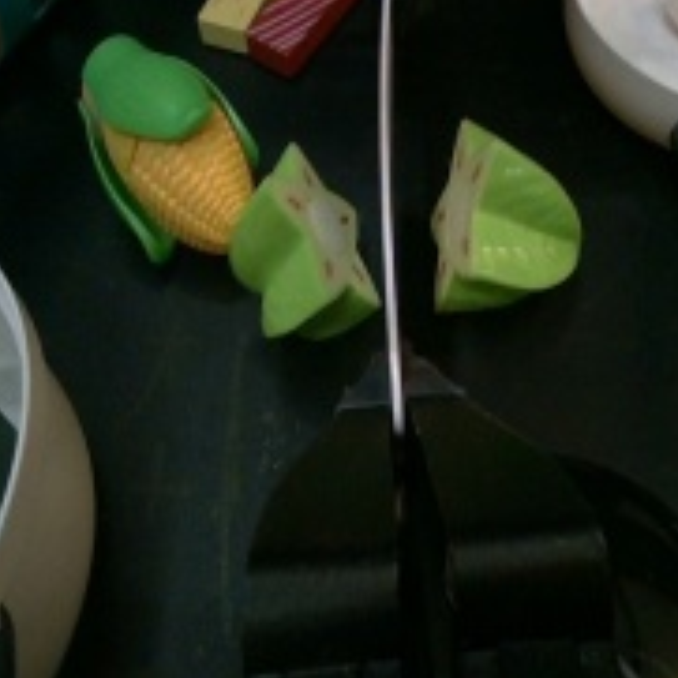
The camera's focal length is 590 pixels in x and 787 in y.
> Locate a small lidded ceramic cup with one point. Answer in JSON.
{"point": null}
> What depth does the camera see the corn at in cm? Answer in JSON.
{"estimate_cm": 19.3}
